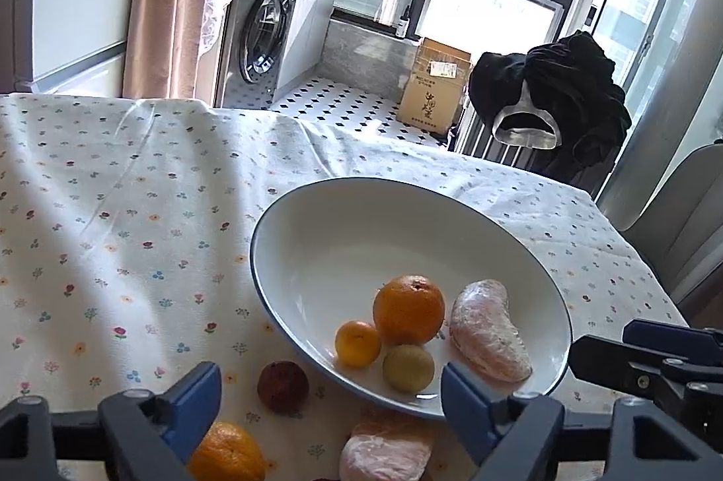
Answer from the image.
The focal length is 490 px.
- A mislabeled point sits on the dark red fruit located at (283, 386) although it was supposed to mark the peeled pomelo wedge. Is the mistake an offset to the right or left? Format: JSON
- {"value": "left"}
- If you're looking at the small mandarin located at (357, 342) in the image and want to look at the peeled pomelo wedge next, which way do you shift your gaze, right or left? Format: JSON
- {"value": "right"}
